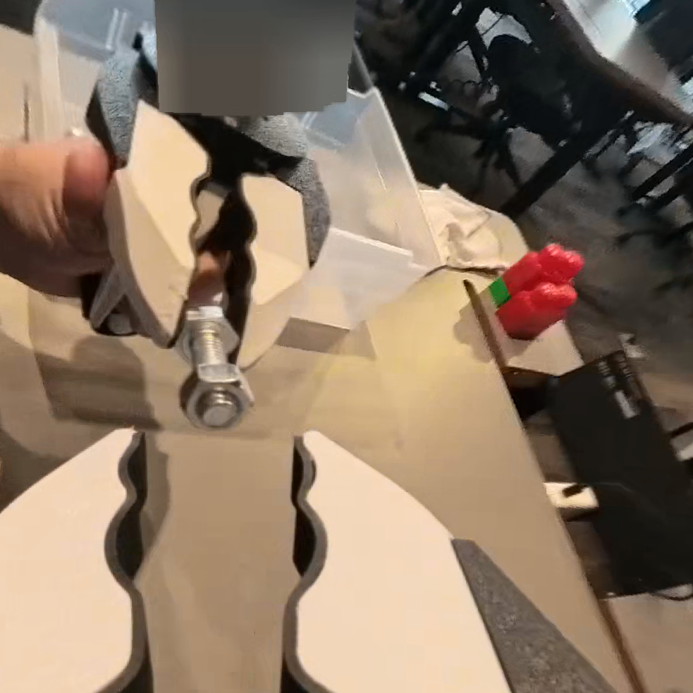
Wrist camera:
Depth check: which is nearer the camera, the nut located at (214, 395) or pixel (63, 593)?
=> I'd say pixel (63, 593).
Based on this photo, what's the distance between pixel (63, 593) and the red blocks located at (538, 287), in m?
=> It comes to 0.680 m.
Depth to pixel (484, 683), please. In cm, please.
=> 6.8 cm or so.
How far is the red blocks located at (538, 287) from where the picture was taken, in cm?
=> Close to 70.1 cm.
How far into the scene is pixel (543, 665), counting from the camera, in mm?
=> Depth: 72 mm.
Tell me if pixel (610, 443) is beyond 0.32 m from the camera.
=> yes
